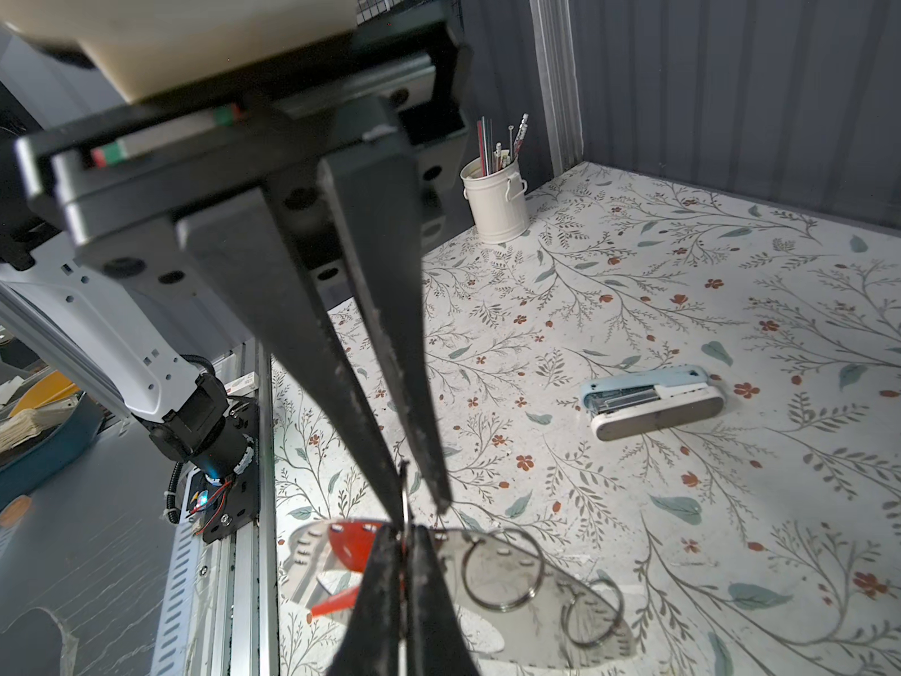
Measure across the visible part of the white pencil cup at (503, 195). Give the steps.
Real span ≈ 9.3 cm
Edges: (471, 207), (526, 188)
Span in the image = √((526 − 471)² + (207 − 188)²) = 58 px
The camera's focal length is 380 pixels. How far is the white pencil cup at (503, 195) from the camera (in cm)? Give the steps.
Depth = focal length × real span ÷ span in the image = 380 × 9.3 ÷ 58 = 60.9 cm
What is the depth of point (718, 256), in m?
0.45
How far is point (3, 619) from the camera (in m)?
0.49
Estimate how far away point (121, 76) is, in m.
0.07
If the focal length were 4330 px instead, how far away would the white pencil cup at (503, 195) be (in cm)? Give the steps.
Depth = focal length × real span ÷ span in the image = 4330 × 9.3 ÷ 58 = 694.3 cm
